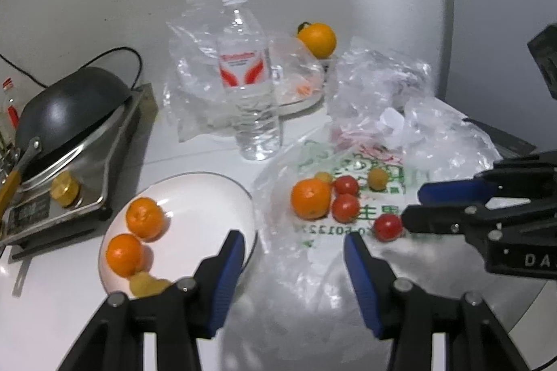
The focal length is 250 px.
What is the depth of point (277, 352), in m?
0.15
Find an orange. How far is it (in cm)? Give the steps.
Pixel: (310, 198)
Endpoints: (308, 219), (313, 178)
Size in pixels = √((313 − 308)² + (219 − 178)²) = 41 px
Actual size ≈ 4.1 cm
Depth = focal length × actual size ÷ size in pixels = 250 × 4.1 ÷ 41 = 25.0 cm
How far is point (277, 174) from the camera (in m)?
0.24
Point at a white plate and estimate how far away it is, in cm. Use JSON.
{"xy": [203, 205], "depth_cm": 26.6}
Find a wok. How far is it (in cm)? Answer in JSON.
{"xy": [90, 103], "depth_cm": 30.7}
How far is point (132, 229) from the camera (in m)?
0.21
